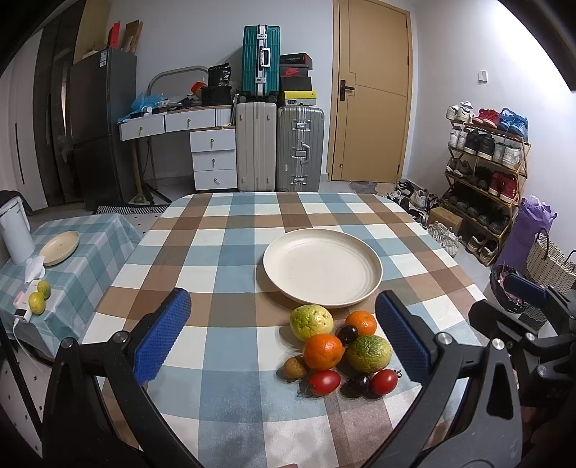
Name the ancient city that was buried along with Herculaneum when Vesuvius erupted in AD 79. Pompeii
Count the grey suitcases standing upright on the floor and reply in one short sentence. There are two grey suitcases standing on the floor.
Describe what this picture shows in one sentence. A robot's black and blue gripper reaches over a dining table with a pale round plate and a group of fruits, in a room with suitcases, a desk, a wooden door and a shoe rack.
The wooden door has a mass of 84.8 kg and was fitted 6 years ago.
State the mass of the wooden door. 84.8 kg
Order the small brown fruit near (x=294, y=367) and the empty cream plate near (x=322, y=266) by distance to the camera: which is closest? The small brown fruit
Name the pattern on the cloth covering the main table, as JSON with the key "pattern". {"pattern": "checked"}
